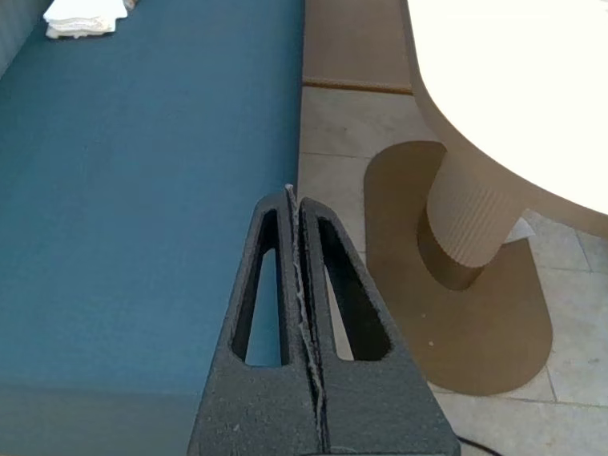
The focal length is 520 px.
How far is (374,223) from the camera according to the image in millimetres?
1271

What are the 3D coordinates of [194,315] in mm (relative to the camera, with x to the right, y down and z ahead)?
(-124, 98, 579)

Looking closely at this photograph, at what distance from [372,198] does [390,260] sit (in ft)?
0.603

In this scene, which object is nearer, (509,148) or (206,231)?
(509,148)

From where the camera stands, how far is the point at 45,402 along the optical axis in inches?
21.98

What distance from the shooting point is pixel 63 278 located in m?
0.590

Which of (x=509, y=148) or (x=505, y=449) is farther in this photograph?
(x=505, y=449)

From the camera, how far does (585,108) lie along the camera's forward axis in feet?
1.372

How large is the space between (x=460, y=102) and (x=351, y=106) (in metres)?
1.158

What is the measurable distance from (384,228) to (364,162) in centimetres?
21.7

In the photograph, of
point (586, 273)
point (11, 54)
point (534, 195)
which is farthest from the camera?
point (586, 273)

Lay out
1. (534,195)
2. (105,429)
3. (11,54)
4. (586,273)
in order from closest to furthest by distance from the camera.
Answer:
(534,195), (105,429), (11,54), (586,273)

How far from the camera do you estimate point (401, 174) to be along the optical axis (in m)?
1.379

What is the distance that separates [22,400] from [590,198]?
0.577m

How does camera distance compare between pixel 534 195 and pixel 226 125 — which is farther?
pixel 226 125

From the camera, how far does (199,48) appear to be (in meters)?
0.920

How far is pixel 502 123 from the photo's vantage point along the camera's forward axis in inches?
15.47

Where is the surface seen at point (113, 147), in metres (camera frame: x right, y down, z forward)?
(-0.279, -0.117, 0.737)

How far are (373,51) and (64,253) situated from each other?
3.737 ft

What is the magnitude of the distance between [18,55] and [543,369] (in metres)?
1.168

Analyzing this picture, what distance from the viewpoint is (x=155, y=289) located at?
59.4 centimetres

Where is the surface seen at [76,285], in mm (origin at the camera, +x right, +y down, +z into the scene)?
(-267, 68, 585)

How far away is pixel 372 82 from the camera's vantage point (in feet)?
5.179
